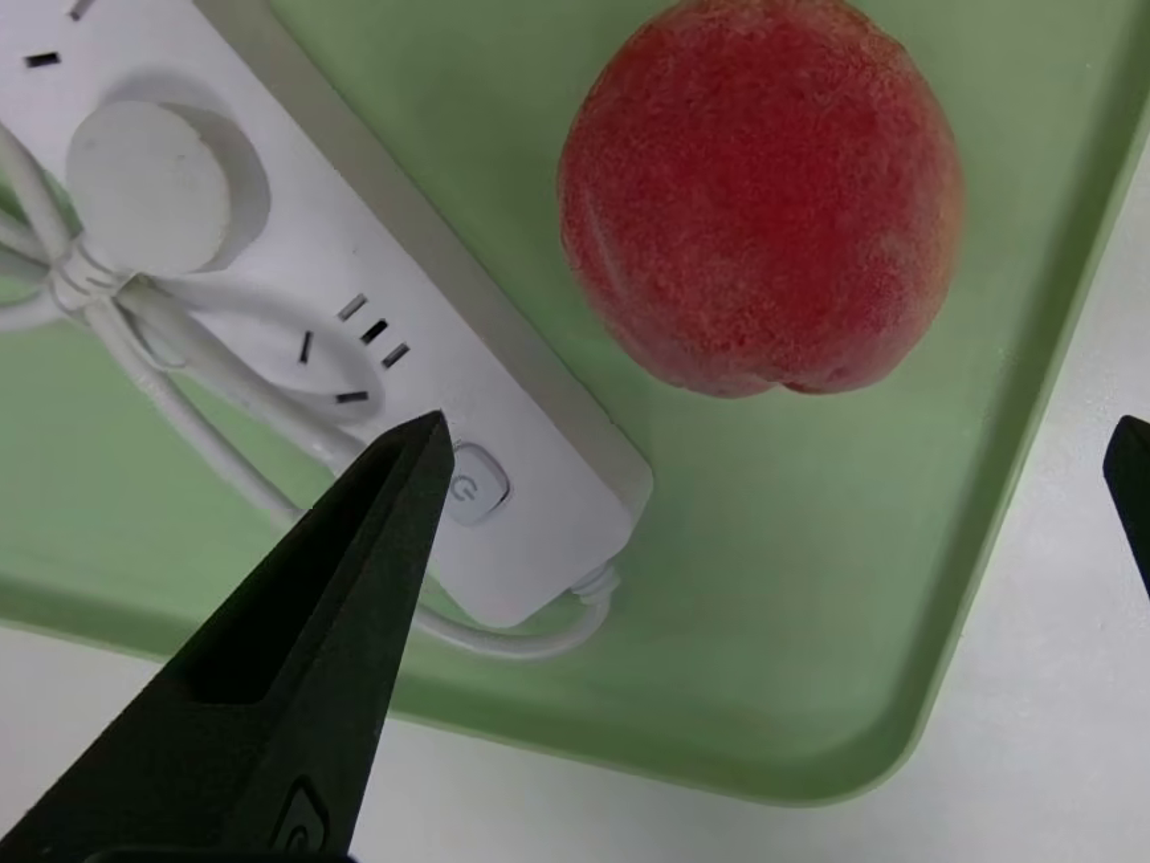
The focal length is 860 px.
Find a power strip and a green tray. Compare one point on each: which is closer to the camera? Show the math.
Power strip: pixel (355, 302), depth ≈ 17.5 cm
Green tray: pixel (49, 521), depth ≈ 23.7 cm
Compare the depths: 17.5 < 23.7
Closer to the camera: power strip
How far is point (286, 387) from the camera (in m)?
0.183
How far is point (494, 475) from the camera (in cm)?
18.5
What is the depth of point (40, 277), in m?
0.209
